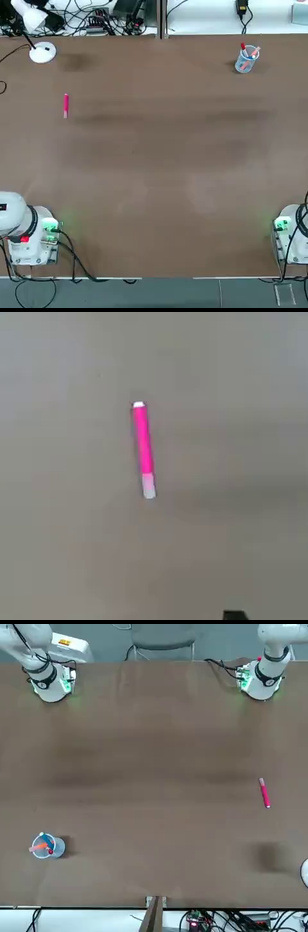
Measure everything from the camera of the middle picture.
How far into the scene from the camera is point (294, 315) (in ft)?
1.900

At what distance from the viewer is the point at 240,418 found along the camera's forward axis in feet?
1.957

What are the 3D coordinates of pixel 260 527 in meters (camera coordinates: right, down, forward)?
(0.153, 0.089, 0.627)

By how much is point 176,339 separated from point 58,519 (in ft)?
0.971

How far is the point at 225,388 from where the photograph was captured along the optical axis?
23.14 inches

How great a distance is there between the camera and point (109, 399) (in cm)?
57.8

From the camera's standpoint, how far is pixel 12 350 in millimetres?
556

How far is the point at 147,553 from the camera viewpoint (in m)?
0.620

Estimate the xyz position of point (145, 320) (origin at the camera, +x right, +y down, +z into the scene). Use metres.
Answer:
(-0.012, -0.190, 0.564)

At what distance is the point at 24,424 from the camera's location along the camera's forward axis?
0.574 m

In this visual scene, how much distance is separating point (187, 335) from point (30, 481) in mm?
290

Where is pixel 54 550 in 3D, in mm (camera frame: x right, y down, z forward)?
(-144, 123, 608)

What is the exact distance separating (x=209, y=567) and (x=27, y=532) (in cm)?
26.9

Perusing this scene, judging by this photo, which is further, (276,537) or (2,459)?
(276,537)

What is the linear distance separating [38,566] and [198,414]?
31.5 cm

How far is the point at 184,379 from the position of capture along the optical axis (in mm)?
581

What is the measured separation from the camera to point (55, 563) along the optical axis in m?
0.612

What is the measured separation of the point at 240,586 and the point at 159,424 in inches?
10.62

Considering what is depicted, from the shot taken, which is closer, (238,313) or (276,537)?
(238,313)

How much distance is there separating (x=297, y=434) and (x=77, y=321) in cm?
33.4

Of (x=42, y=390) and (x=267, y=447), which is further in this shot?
(x=267, y=447)
